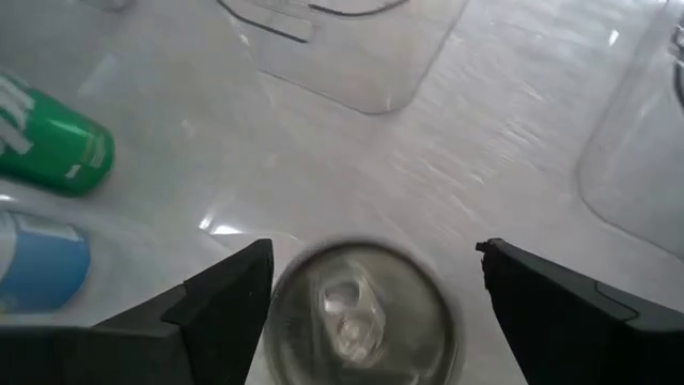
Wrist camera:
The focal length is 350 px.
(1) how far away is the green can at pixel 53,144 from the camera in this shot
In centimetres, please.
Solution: 23.3
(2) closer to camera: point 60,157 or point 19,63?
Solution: point 60,157
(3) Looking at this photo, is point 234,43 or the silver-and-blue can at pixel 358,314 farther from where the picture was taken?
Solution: point 234,43
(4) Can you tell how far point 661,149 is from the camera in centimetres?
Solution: 22.1
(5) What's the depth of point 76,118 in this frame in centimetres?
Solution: 25.6
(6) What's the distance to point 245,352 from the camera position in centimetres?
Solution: 8.4
